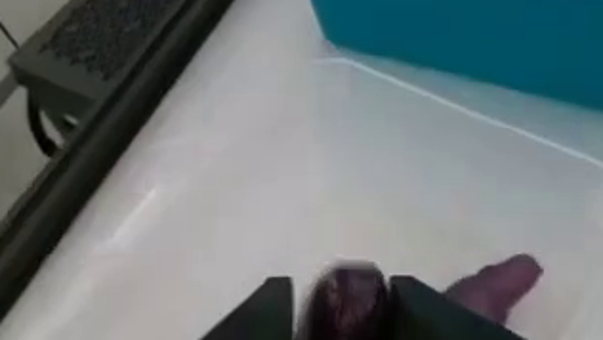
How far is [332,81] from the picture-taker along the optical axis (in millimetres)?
320

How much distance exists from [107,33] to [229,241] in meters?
0.610

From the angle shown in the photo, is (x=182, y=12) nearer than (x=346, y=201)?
No

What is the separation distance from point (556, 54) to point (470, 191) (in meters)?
0.070

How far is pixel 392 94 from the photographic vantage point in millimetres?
309

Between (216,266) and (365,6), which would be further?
(365,6)

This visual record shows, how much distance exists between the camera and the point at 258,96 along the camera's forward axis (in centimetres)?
32.1

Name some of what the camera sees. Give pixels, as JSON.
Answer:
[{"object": "clear basket", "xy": [569, 201]}]

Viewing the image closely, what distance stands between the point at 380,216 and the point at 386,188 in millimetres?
15

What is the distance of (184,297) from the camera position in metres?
0.259

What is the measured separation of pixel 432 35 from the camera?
294 millimetres

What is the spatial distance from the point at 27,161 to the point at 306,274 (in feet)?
4.586

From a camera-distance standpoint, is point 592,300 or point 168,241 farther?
point 168,241

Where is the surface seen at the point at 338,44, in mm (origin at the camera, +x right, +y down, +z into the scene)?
(19, -65, 329)

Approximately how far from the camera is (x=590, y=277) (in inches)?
9.42

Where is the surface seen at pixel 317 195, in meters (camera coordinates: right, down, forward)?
(0.007, 0.012, 0.279)

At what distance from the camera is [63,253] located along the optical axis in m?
0.279

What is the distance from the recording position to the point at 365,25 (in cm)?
30.9
